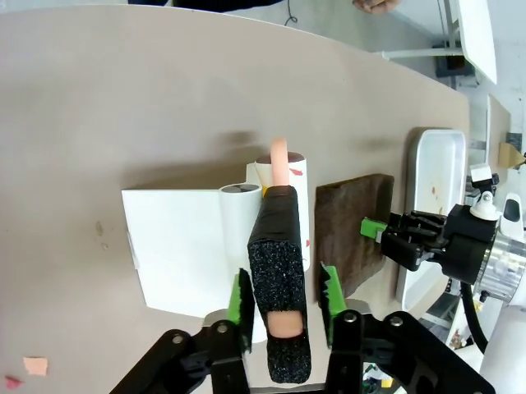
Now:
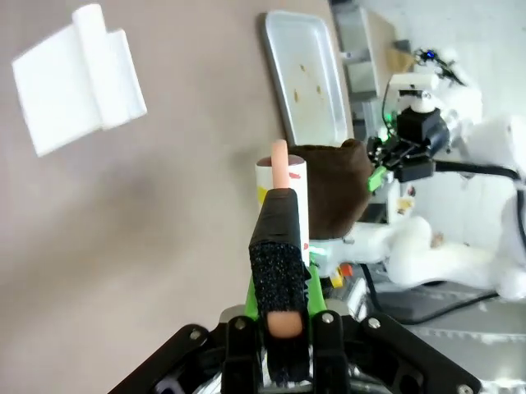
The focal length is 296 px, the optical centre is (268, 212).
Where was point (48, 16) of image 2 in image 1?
[178, 123]
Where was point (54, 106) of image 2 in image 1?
[177, 276]
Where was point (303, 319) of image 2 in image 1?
on the gripper
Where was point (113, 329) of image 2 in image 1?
out of view
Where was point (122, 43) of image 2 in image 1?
hidden
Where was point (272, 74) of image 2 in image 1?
[406, 202]
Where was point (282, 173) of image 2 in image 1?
moved
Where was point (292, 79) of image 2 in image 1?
[422, 204]
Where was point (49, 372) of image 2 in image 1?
out of view
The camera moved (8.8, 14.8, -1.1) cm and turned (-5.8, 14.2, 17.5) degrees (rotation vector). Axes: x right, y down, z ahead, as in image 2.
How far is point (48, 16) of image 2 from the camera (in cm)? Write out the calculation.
In image 1: (178, 123)
Lens distortion: too large to triangulate
Estimated depth ≈ 19.7 cm
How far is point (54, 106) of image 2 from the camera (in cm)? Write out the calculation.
In image 1: (177, 276)
Lens distortion: too large to triangulate
Estimated depth ≈ 20.5 cm
